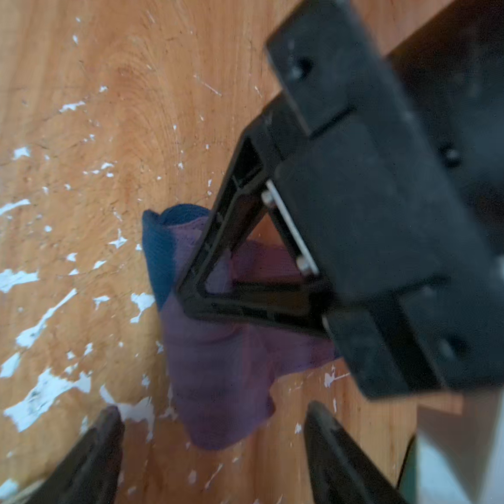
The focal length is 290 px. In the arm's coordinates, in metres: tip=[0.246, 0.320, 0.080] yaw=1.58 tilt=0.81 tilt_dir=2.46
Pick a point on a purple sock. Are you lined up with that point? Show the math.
Purple sock: at (214, 383)
Where the gripper would land if lowered vertically: (141, 373)
Error right in the image ≈ 0.021 m
Error up in the image ≈ 0.000 m
Image right, in the arm's axes = (cos(yaw), sin(yaw)) = (cos(1.58), sin(1.58)) = (-0.009, 1.000)
Image up, in the arm's axes = (-sin(yaw), cos(yaw)) = (-1.000, -0.009)
Move = error right × image right + error up × image up = 0.021 × (-0.009, 1.000) + 0.000 × (-1.000, -0.009) = (0.000, 0.021) m
Goal = tip + move = (0.246, 0.320) + (0.000, 0.021) = (0.246, 0.341) m
Distance to move = √(0.000² + 0.021²) = 0.021 m
Lined up (within 0.02 m)? 0.021 ≥ 0.02, so no
